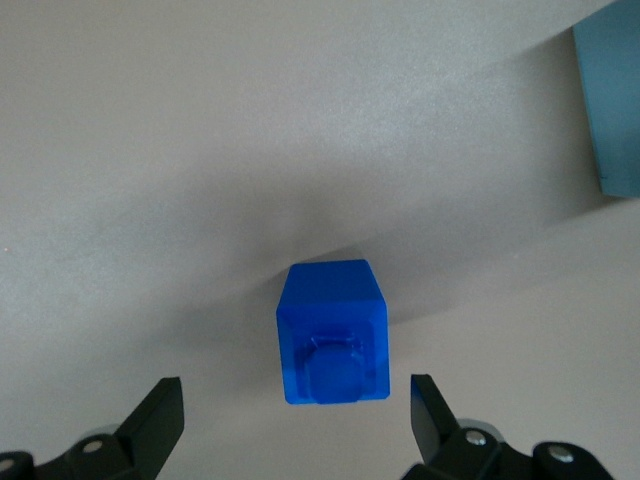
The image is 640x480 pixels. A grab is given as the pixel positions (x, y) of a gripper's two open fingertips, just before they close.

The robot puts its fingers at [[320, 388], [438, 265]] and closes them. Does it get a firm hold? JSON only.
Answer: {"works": false, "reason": "slips"}

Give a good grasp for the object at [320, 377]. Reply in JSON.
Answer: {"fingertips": [[263, 338], [408, 324]]}

